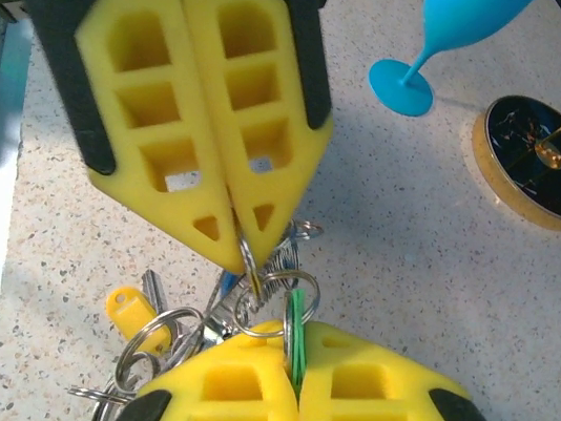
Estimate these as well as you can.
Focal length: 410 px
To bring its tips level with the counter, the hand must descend 180 millimeters.
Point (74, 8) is 216 millimeters above the counter.
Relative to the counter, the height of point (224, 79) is 212 millimeters.
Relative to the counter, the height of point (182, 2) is 219 millimeters.
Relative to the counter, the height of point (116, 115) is 205 millimeters.
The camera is 273 millimeters above the counter.
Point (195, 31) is 216 millimeters above the counter.
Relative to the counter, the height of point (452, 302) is 0 millimeters.
